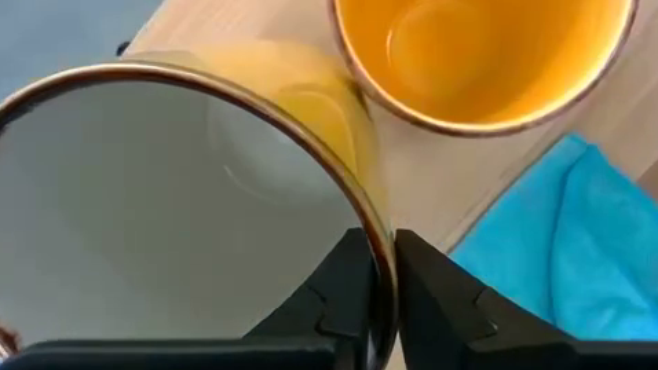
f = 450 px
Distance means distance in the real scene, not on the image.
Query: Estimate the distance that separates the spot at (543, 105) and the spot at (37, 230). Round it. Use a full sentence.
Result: The Euclidean distance from the spot at (543, 105) to the spot at (37, 230) measures 0.15 meters.
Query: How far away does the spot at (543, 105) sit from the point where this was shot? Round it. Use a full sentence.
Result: The camera sees the spot at (543, 105) at a depth of 0.13 meters.
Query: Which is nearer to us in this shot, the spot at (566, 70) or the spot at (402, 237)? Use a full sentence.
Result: Of the spot at (566, 70) and the spot at (402, 237), the shallower in depth is the spot at (402, 237).
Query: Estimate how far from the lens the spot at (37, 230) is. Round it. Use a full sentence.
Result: The spot at (37, 230) sits 0.12 meters from the camera.
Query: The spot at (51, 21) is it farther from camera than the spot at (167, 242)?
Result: yes
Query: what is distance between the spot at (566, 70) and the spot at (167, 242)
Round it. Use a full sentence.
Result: The estimated distance from the spot at (167, 242) to the spot at (566, 70) is 0.14 meters.
